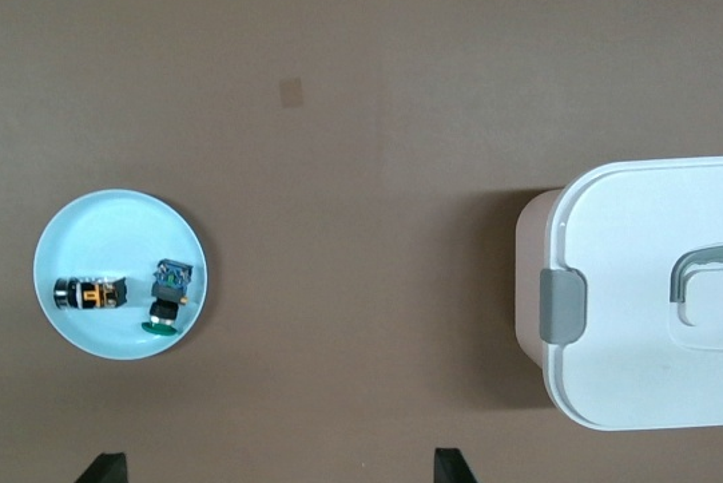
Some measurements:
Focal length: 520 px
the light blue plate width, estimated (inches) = 7
